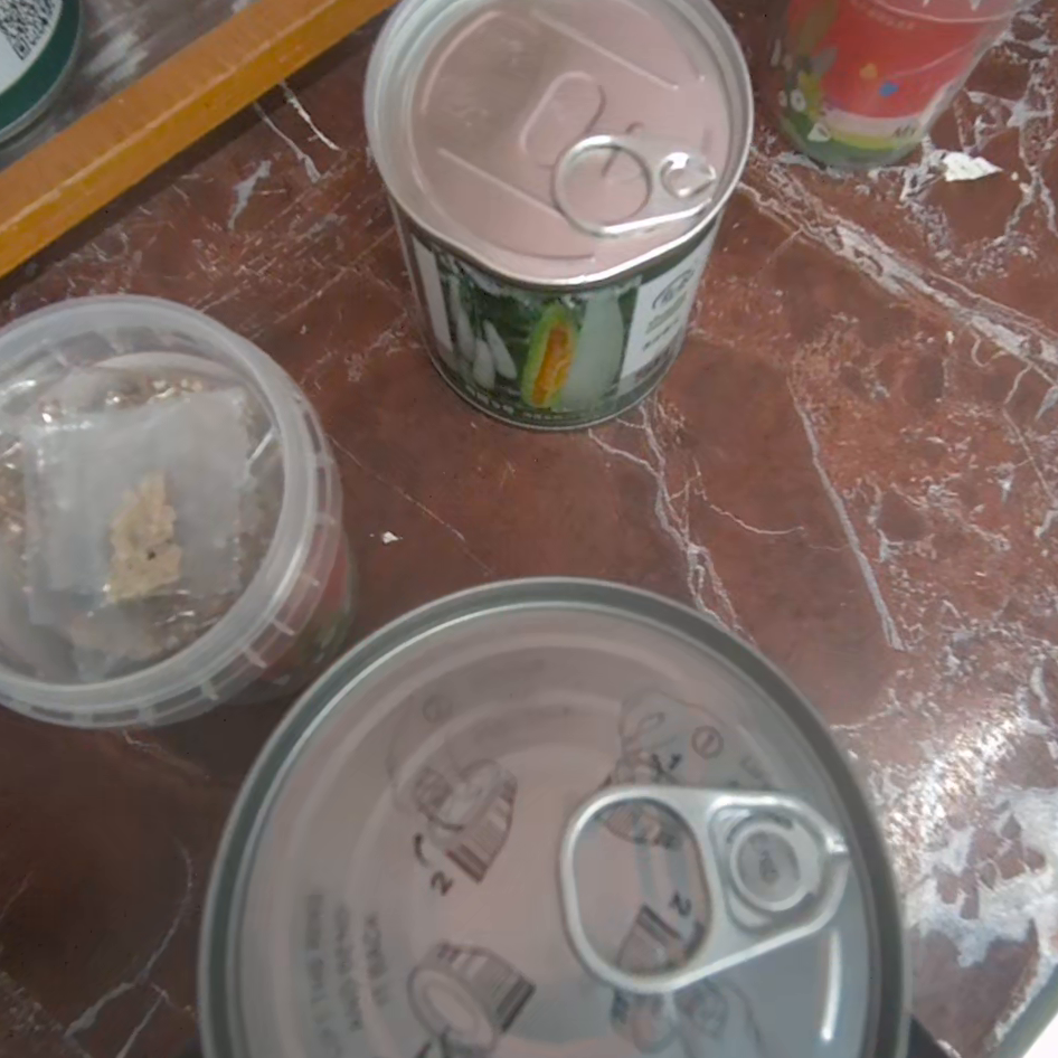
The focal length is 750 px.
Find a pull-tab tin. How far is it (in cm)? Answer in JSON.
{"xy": [550, 941], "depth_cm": 8.2}
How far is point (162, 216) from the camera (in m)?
0.207
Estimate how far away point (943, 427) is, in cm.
20.3
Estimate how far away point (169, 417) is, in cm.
13.2
